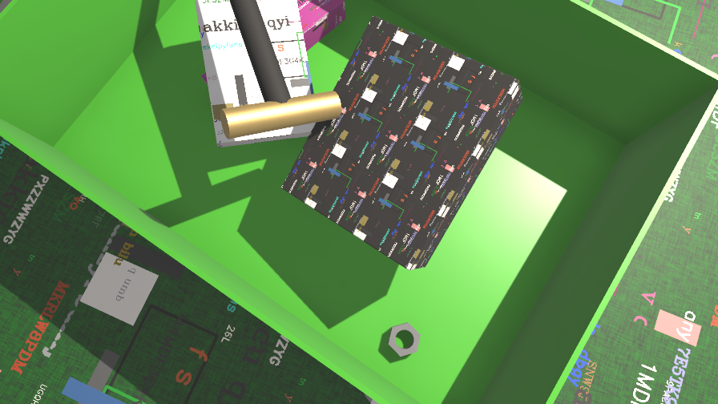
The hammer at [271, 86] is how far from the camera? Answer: about 45.3 centimetres
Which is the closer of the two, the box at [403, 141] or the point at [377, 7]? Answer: the box at [403, 141]
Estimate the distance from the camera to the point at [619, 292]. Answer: about 56.4 centimetres
